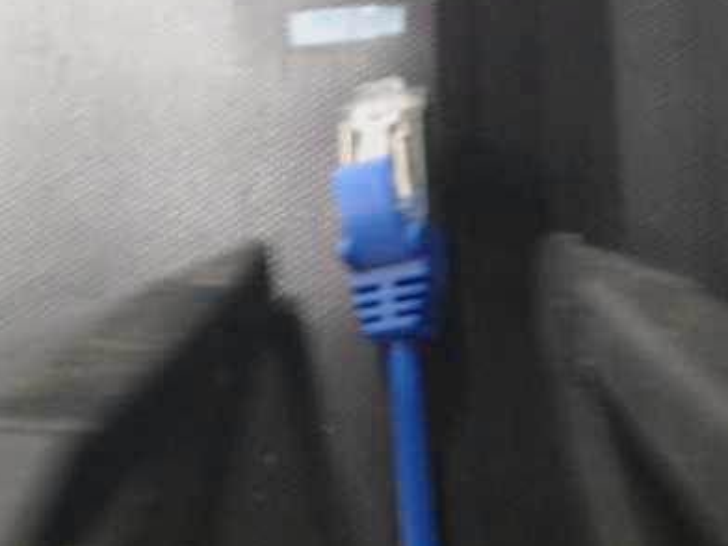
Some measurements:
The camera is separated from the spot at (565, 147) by 17.0 centimeters.
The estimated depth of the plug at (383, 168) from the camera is 15.8 centimeters.
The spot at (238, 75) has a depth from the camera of 17.8 centimeters.
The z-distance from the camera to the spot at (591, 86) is 17.2 centimeters.
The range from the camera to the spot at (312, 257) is 16.9 centimeters.
